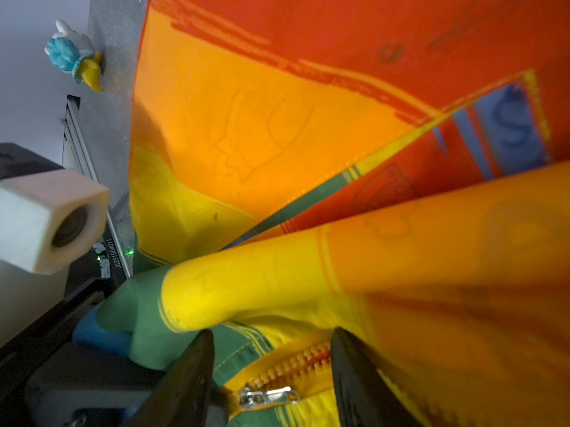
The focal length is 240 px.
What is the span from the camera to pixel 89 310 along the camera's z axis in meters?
0.12

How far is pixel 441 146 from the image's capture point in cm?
6.2

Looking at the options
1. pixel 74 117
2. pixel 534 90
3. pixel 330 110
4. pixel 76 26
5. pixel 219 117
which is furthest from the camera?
pixel 74 117

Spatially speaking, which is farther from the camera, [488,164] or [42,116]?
[42,116]

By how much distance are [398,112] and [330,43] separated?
27mm

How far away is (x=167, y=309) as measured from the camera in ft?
0.28

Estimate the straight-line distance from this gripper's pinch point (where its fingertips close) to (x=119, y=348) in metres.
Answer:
0.07

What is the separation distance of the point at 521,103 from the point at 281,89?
2.28 inches

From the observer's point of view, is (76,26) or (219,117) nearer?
(219,117)

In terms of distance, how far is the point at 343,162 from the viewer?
0.07m

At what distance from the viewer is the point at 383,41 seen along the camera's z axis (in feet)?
0.21

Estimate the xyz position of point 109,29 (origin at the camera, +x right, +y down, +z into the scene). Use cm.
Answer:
(-19.8, -19.3, 25.1)

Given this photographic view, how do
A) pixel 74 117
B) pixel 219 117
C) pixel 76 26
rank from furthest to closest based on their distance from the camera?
pixel 74 117 > pixel 76 26 > pixel 219 117

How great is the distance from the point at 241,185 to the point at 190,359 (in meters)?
0.06

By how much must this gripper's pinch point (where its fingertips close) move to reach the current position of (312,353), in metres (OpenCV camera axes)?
(0.017, 0.003, 0.001)

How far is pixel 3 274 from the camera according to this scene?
81 millimetres

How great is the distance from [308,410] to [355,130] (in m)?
0.10

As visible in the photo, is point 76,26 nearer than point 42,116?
Yes

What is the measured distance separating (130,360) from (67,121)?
19.81 inches

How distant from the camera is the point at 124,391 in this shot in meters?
0.10

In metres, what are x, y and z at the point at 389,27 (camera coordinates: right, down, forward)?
(0.027, -0.046, 0.063)

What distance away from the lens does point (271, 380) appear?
10.2 centimetres

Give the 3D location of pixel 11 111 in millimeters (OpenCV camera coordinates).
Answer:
(-449, -157, 362)

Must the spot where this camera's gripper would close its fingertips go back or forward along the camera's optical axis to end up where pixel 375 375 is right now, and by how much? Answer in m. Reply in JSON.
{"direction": "back", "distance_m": 0.027}

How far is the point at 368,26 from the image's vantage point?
6.5cm

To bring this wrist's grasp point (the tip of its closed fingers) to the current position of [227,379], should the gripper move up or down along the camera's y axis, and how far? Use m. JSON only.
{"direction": "down", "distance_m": 0.025}

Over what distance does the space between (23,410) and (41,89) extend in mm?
477
